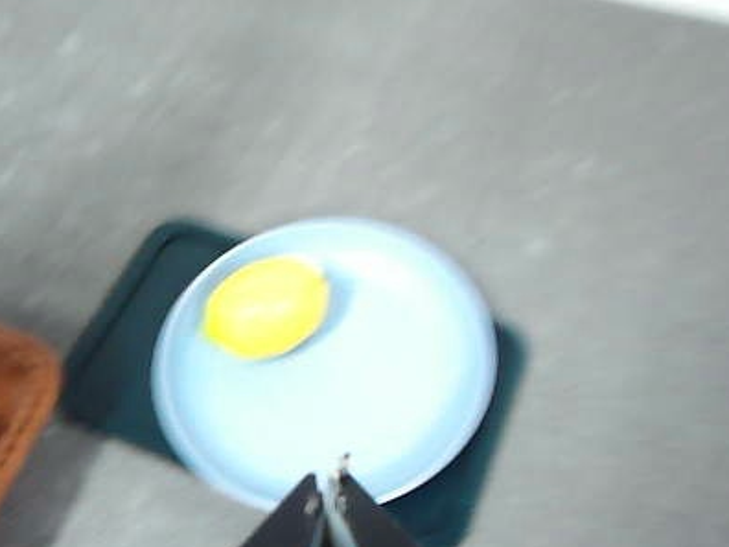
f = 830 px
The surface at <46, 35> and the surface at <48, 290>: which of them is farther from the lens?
surface at <46, 35>
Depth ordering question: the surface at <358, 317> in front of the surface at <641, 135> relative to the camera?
yep
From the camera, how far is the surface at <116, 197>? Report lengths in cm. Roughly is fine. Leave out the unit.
60
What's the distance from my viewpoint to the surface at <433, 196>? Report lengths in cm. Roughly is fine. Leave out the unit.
60
